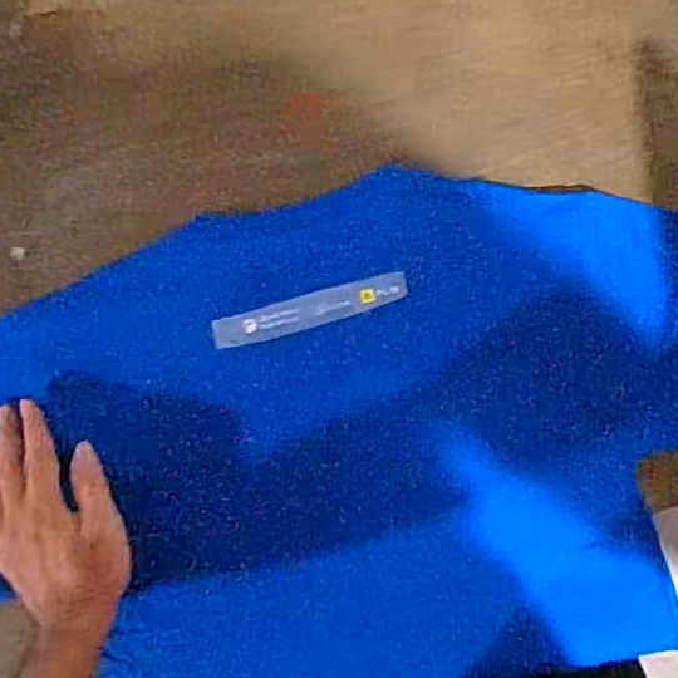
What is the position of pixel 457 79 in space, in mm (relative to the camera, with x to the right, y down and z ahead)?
(95, -205, 554)

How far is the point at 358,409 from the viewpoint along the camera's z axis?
0.58 m

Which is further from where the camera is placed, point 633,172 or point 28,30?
point 28,30

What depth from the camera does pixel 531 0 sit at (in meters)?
0.56

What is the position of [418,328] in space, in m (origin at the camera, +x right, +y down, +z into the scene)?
(0.066, -0.009, 0.572)

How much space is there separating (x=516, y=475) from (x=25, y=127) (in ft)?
1.59

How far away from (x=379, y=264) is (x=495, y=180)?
11.3 cm

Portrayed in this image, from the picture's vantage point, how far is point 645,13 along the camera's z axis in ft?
1.81

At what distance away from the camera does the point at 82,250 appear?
1.899 ft

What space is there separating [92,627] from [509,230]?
407mm

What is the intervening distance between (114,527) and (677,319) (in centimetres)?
43.1

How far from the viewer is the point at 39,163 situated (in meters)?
0.59

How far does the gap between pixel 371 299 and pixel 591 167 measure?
196 millimetres

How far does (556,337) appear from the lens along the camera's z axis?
1.771 feet

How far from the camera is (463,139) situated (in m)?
0.55

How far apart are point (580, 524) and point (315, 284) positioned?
0.908 feet

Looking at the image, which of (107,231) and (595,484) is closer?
(595,484)

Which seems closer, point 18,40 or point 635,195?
point 635,195

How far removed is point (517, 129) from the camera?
543mm

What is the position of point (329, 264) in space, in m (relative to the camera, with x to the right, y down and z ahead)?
(-0.006, -0.060, 0.575)

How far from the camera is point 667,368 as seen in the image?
0.51 metres
